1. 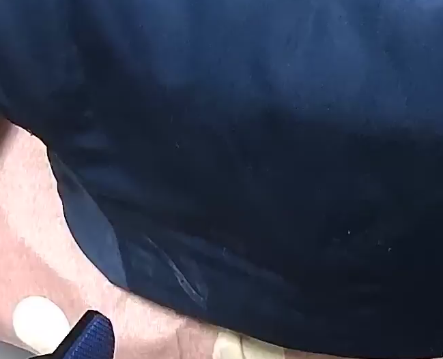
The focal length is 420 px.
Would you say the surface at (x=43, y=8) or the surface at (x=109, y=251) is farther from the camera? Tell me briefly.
The surface at (x=109, y=251) sits farther back.
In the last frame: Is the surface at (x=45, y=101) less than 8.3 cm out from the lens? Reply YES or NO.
NO
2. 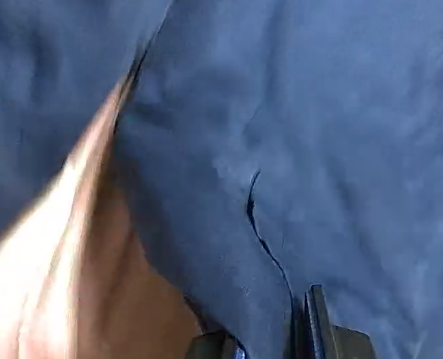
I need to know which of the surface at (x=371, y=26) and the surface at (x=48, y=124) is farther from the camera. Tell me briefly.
The surface at (x=371, y=26), by depth.
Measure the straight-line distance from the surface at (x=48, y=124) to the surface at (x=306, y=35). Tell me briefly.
It comes to 12.6 cm.
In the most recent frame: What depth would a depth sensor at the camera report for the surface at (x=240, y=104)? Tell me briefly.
I'd estimate 18.1 cm.
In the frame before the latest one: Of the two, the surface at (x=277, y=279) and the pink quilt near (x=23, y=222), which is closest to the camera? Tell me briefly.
the surface at (x=277, y=279)
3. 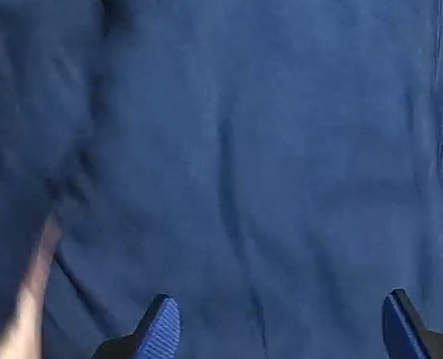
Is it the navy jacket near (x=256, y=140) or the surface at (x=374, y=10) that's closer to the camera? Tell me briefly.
Looks like the navy jacket near (x=256, y=140).
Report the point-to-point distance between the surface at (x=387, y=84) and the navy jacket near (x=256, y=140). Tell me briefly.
Straight line: 11.7 cm.
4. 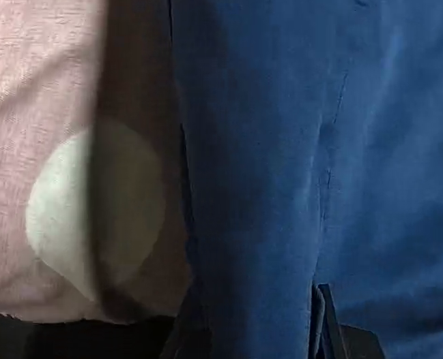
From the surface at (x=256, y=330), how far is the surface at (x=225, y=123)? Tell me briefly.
Straight line: 4.5 cm.
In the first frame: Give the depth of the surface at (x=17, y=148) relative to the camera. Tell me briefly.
The depth is 32.6 cm.
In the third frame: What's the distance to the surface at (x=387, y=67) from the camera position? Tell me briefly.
29.2 cm or so.
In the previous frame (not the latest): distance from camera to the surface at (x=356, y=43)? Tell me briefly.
The depth is 28.8 cm.
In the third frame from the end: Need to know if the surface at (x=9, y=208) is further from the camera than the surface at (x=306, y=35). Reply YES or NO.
NO
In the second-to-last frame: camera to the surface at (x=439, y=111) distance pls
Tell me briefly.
29.7 cm, roughly.
